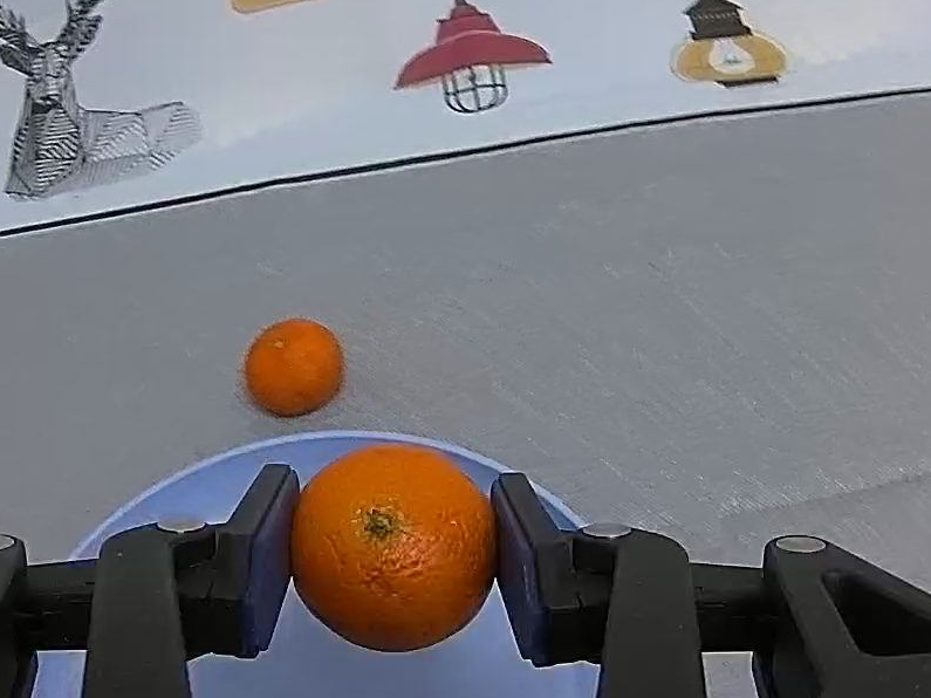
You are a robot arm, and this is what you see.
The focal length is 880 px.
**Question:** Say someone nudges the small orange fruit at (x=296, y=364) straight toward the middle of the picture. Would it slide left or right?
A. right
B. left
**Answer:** A. right

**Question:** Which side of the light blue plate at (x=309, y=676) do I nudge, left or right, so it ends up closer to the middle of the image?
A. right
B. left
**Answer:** B. left

